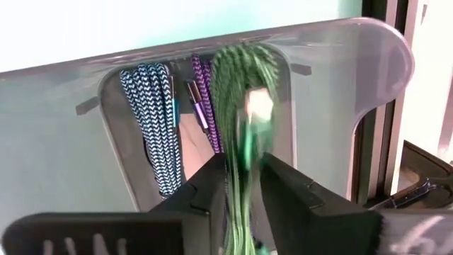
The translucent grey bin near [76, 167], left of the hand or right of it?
left
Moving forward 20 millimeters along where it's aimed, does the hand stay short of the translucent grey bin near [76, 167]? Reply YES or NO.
YES
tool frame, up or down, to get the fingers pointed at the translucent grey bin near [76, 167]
down
